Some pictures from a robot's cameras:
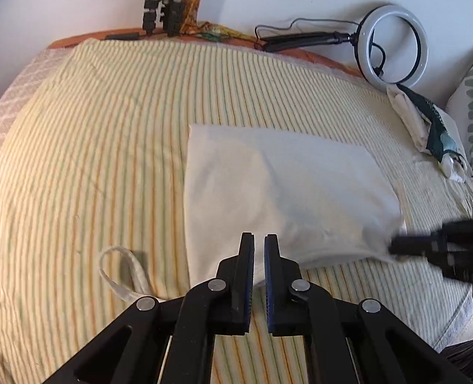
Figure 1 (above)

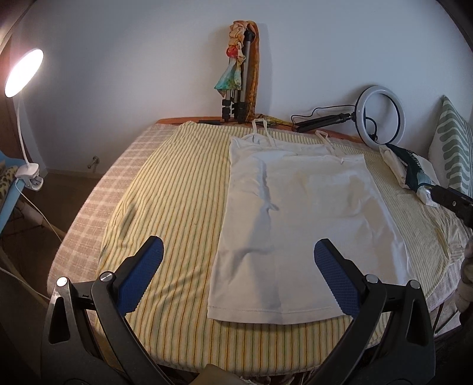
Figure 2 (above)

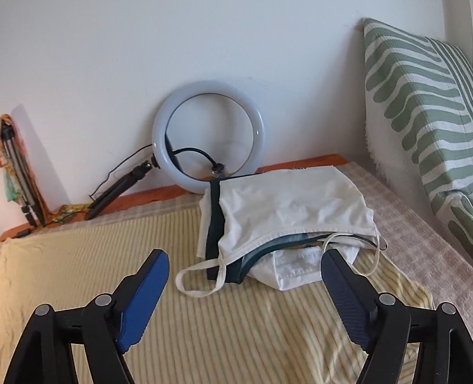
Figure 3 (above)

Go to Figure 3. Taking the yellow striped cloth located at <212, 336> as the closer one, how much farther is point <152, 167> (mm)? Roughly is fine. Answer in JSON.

{"result_mm": 258}

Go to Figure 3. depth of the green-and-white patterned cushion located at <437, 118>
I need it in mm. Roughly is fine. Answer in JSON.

{"result_mm": 387}

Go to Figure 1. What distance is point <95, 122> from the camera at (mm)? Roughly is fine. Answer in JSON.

{"result_mm": 211}

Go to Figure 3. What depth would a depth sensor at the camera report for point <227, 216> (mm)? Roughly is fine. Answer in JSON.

{"result_mm": 344}

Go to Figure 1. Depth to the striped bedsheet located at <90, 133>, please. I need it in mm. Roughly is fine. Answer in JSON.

{"result_mm": 202}

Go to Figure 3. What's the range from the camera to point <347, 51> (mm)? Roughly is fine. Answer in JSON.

{"result_mm": 491}

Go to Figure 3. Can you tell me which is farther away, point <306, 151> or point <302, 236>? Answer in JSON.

{"result": "point <306, 151>"}

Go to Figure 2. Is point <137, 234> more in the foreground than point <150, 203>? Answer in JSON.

{"result": true}

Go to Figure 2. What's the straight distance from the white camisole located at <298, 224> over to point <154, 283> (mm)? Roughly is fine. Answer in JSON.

{"result_mm": 225}

